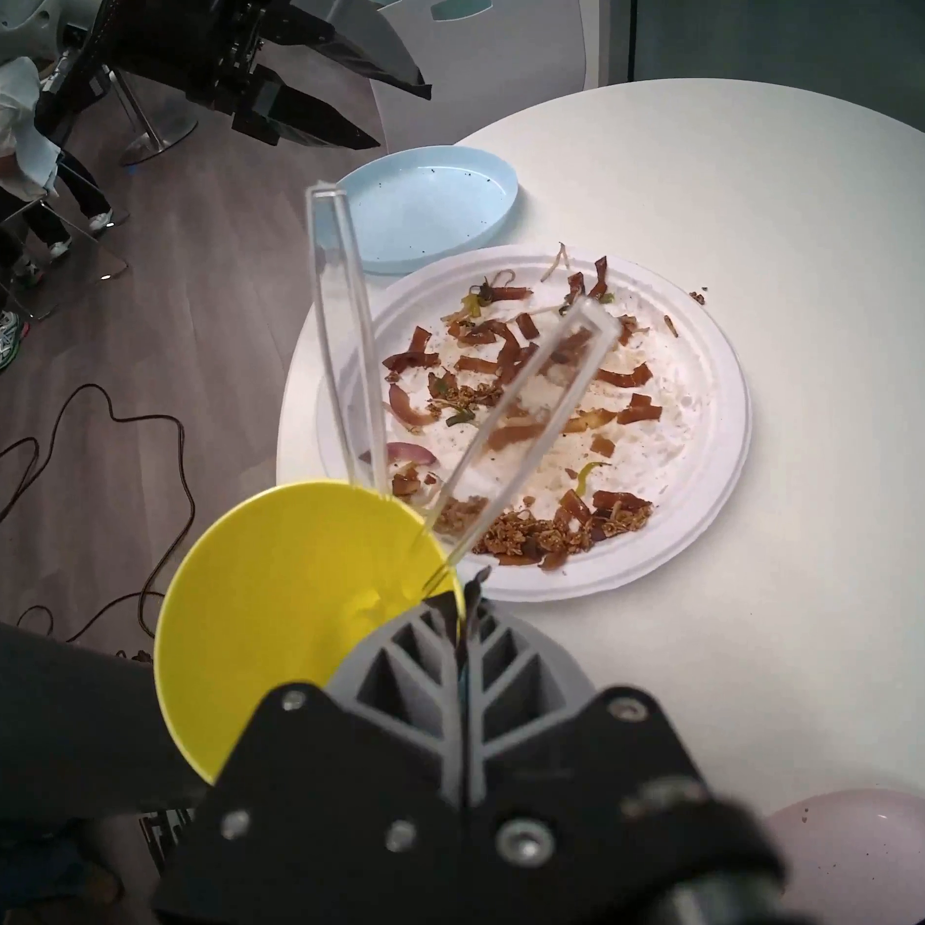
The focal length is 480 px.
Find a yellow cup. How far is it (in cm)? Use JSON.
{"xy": [310, 564], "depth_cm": 15.8}
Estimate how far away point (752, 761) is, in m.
0.191
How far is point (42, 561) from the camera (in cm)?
123.2
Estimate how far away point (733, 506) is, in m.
0.250
